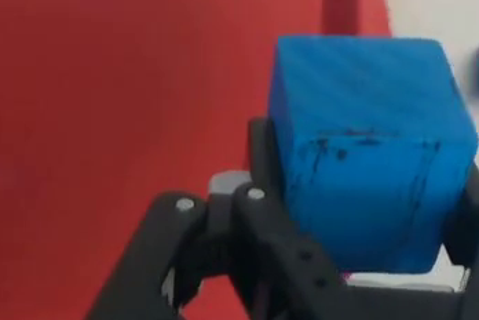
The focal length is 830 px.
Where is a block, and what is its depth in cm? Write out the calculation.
Pixel: (373, 126)
Edges: (368, 270), (375, 37)
Apparent size = √((375 - 368)² + (270 - 37)²) = 233 px
Real size ≈ 5.8 cm
Distance = focal length × real size / apparent size = 830 × 5.8 / 233 = 20.7 cm
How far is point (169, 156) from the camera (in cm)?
42.9
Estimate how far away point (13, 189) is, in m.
0.43
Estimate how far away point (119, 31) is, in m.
0.38
